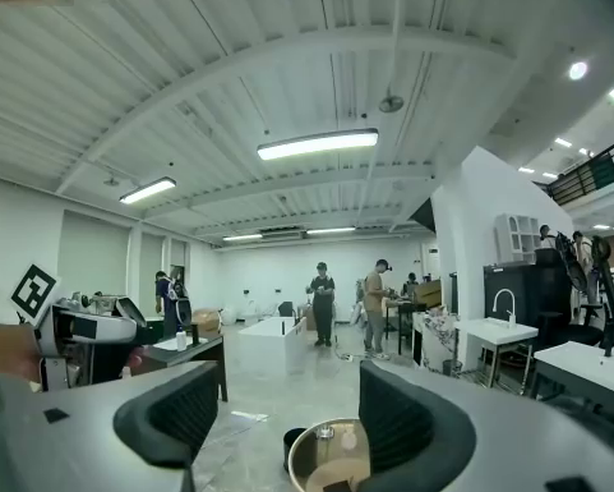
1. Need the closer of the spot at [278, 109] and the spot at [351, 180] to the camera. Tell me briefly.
The spot at [278, 109], it seems.
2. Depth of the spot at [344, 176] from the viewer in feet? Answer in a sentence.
The spot at [344, 176] sits about 9.4 ft away.
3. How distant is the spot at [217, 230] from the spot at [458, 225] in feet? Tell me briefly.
About 16.2 ft, straight-line.
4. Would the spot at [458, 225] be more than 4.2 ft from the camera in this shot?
Yes.
